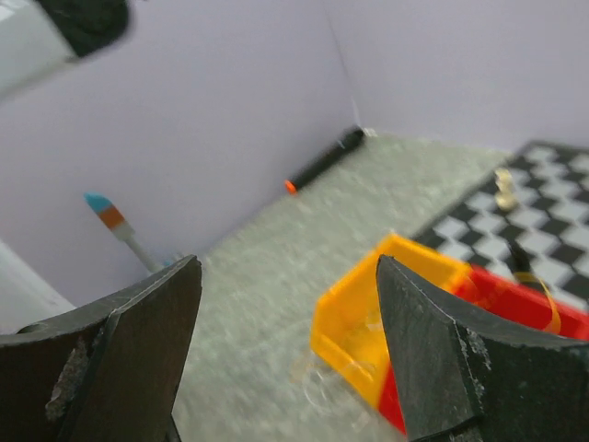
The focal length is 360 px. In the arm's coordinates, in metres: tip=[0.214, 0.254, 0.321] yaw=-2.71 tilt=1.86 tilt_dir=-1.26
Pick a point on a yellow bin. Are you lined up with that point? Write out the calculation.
Yellow bin: pixel (348, 341)
Where the gripper would land, going straight down: below the image
Offset right in the image ≈ -0.056 m
Offset up in the image ≈ 0.201 m
Image right, in the arm's axes = (cos(yaw), sin(yaw)) = (cos(-2.71), sin(-2.71)) = (-0.908, -0.418)
Image up, in the arm's axes = (-sin(yaw), cos(yaw)) = (0.418, -0.908)
Move = offset right × image right + offset up × image up = -0.056 × (-0.908, -0.418) + 0.201 × (0.418, -0.908) = (0.135, -0.159) m
New position = tip + move = (0.214, 0.254) + (0.135, -0.159) = (0.349, 0.095) m
Length of the move = √(0.135² + (-0.159)²) = 0.209 m
Lined up (within 0.02 m)? 0.209 ≥ 0.02, so no
